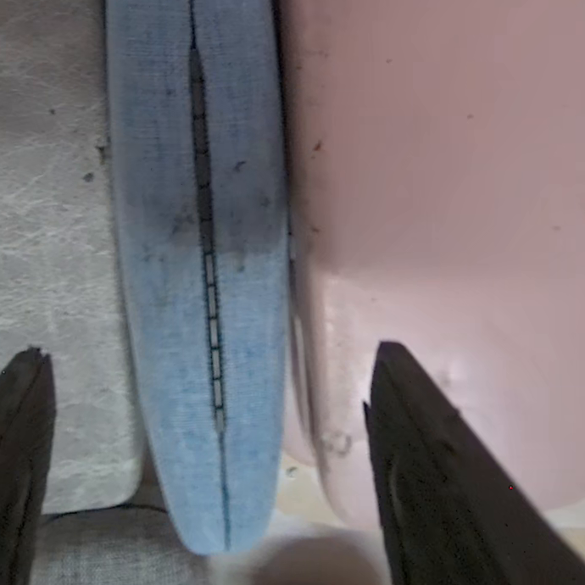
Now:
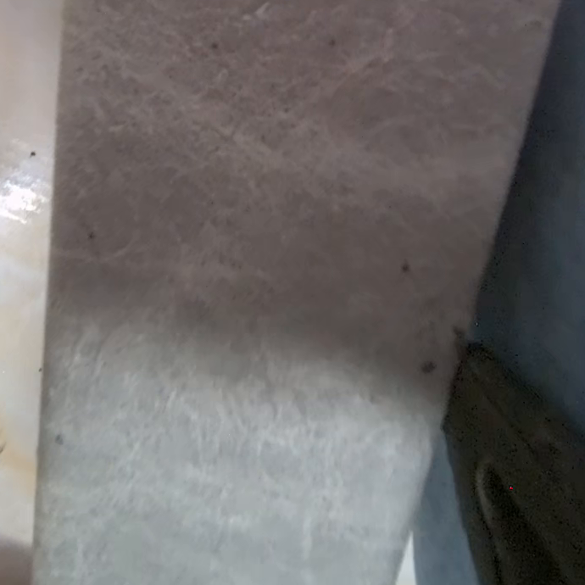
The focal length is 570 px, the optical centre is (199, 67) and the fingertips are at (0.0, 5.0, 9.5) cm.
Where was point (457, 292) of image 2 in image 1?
[89, 121]
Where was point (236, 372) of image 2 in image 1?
out of view
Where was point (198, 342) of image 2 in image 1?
out of view
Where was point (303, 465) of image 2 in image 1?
[32, 268]
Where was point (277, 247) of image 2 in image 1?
out of view
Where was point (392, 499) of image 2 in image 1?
[99, 282]
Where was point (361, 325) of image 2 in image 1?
[38, 156]
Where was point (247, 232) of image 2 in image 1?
out of view
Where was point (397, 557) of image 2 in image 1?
[116, 325]
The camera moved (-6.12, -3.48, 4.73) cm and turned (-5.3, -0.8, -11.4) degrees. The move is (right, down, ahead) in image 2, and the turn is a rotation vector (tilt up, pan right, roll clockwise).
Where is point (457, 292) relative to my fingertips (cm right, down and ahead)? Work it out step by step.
In image 1: (89, 121)
Lens distortion: small
With the camera's turn undone = (89, 121) rotated by (5.3, 0.8, 11.4) degrees = (94, 47)
Parallax in x = 94 - 457 = -363 px
Pixels from centre = 94 - 199 = -105 px
Depth = (focal length × move right - pixels from centre × move ahead) / parallax = (570 × (-6.12) - (-105) × 4.73) / (-363) = (-3488.4 - (-496.65)) / (-363) = -2991.75 / (-363) = 8.2 cm
Right of the camera ≈ 3.7 cm
Down from the camera ≈ 3.1 cm
Offset = (right, down, depth) - fingertips = (3.7, 3.1, 8.2) - (0.0, 5.0, 9.5) = (3.7, -1.9, -1.3) cm
Would the fingertips close on that exact spot? no
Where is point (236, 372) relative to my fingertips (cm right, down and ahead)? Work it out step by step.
In image 1: out of view, so can't triangulate
Depth by eye ≈ 8.2 cm
Right of the camera ≈ 0.5 cm
Down from the camera ≈ 4.1 cm
Offset = (right, down, depth) - fingertips = (0.5, 4.1, 8.2) - (0.0, 5.0, 9.5) = (0.5, -0.9, -1.3) cm
Would the fingertips close on that exact spot? maybe
